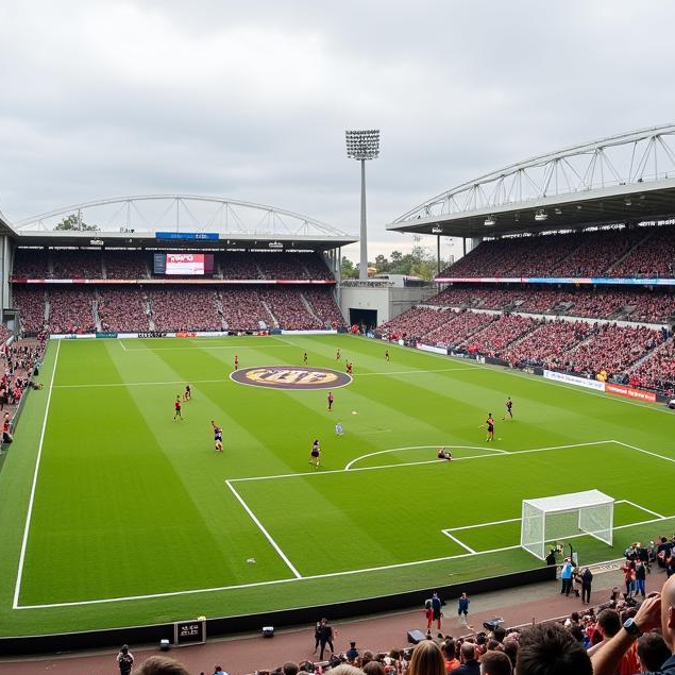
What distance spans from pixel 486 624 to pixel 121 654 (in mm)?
7465

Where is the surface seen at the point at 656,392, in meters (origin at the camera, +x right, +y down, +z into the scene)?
(19.56, 3.39, 44.26)

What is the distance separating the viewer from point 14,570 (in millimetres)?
19800

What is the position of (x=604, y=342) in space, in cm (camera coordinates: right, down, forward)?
(2031, 41, 5480)

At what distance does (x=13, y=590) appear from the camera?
18638mm

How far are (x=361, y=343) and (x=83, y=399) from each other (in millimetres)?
37058

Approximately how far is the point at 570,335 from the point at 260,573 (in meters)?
44.9

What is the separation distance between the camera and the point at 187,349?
68648 millimetres

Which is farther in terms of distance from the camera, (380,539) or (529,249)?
(529,249)

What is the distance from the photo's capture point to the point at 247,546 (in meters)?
21.8

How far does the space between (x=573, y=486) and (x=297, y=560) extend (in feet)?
40.5

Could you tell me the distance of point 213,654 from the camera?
16007 millimetres

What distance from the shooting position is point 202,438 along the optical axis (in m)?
34.4

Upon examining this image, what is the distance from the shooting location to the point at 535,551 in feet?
71.6

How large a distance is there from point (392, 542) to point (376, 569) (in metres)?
1.99

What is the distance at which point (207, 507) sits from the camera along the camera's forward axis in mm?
24983

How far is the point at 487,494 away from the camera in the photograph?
26.9m

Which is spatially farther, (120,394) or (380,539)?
(120,394)

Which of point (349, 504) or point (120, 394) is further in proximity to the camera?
point (120, 394)

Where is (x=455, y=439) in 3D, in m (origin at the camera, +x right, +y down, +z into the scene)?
(5.73, 4.96, 34.90)

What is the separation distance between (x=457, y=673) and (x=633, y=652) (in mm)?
1793

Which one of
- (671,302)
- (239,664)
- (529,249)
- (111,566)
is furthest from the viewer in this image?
(529,249)

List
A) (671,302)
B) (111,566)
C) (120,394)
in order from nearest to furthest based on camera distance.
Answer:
1. (111,566)
2. (120,394)
3. (671,302)
